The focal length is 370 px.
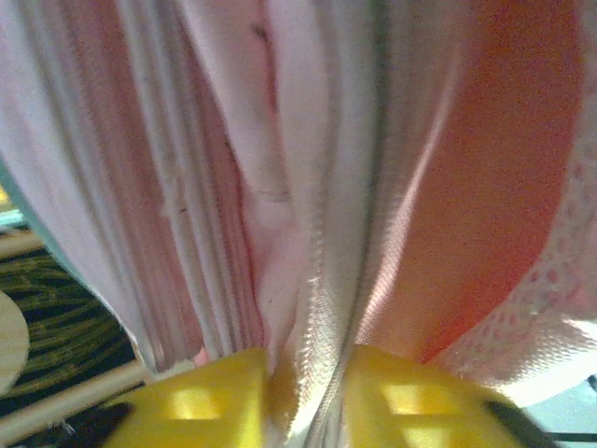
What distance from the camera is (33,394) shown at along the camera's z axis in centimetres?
67.5

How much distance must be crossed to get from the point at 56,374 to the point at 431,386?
0.838m

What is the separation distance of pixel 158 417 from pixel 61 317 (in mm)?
838

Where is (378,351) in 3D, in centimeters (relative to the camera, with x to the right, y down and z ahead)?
(1.8, 2.8, 8.4)

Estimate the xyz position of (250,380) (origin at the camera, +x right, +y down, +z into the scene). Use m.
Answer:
(-0.010, 0.031, 0.074)

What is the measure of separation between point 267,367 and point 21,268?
0.893 metres

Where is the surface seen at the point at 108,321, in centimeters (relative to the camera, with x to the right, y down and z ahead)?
(-40.1, 19.8, 77.3)

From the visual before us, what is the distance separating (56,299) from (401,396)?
87.3cm

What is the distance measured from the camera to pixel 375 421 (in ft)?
0.201

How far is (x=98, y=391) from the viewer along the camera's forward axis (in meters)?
0.712

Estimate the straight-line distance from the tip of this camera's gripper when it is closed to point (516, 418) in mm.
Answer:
48

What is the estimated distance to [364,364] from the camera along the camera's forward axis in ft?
0.255

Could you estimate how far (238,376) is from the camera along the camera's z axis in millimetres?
73

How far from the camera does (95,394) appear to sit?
27.89 inches

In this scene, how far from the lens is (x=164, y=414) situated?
6.5 cm

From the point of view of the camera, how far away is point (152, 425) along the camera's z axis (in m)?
0.060

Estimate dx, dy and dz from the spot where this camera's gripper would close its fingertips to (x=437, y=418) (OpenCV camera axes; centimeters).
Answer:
(2.0, -0.4, -3.4)

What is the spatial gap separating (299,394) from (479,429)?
34 mm

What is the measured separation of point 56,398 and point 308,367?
2.675 ft

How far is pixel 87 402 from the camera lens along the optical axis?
698mm

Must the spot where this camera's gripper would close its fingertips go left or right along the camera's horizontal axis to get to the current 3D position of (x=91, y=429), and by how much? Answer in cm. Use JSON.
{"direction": "left", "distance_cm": 3.5}
